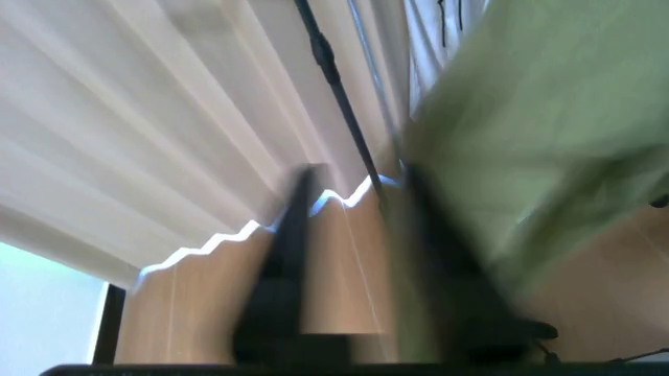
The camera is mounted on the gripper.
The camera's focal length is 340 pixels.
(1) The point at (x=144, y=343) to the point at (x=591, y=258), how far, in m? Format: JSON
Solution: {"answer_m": 1.680}
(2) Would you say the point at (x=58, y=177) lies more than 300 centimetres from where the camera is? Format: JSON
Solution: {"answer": false}
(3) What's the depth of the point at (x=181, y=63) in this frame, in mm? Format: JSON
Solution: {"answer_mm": 832}
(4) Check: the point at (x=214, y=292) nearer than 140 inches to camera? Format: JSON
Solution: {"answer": true}
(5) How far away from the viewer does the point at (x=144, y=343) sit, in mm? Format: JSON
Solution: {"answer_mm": 1435}
